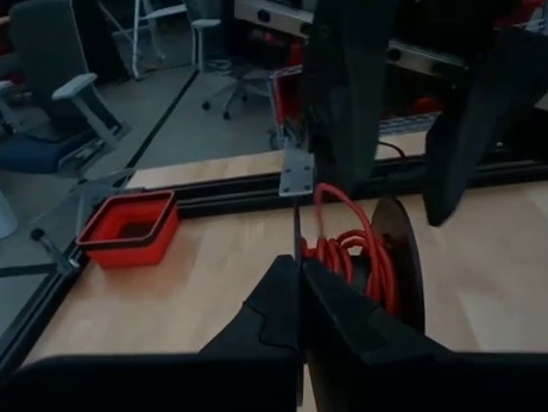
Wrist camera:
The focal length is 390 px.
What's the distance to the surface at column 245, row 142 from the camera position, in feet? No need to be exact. About 8 ft
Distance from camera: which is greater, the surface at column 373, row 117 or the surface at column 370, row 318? The surface at column 373, row 117
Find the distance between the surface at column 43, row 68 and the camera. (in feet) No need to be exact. About 6 ft
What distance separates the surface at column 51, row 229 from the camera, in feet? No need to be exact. About 7 ft
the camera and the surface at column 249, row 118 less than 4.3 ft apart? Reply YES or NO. NO
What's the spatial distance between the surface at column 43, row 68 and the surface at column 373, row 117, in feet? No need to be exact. About 7 ft
